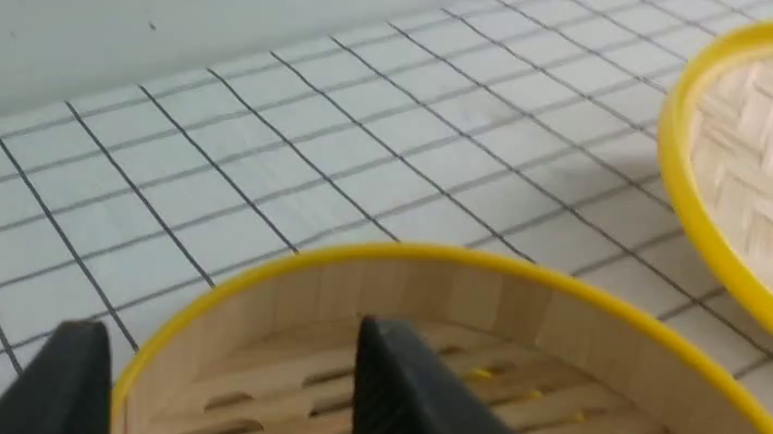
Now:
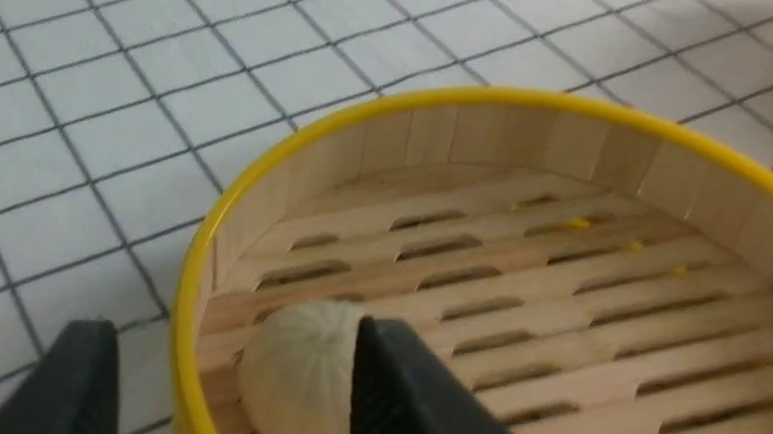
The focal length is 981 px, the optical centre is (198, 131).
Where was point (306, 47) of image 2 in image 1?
[226, 207]
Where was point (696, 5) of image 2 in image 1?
[590, 163]
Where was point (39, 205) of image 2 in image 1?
out of view
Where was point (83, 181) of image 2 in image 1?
[0, 347]
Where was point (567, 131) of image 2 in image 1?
[465, 284]
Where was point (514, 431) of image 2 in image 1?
on the gripper
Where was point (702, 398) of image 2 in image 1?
out of view
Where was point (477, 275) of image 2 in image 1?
hidden
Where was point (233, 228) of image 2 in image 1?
[144, 389]
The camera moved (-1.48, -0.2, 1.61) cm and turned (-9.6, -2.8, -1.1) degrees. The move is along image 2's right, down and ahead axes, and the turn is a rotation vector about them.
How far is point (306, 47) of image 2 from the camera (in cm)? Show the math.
Match in image 1: (226, 207)
Lens distortion: small
Without the rotation = (226, 207) rotated by (9.6, 2.8, 1.1) degrees = (274, 43)
Shift in x = 274 - 306 = -32 px
Pixels from centre = 274 - 198 = 76 px
Depth = (focal length × move right - pixels from centre × move ahead) / shift = (981 × (-1.48) - 76 × 1.61) / (-32) = (-1451.88 - 122.36) / (-32) = -1574.24 / (-32) = 49.2 cm
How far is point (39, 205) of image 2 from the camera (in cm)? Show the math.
Match in image 1: out of view, so can't triangulate
Estimated depth ≈ 40.8 cm
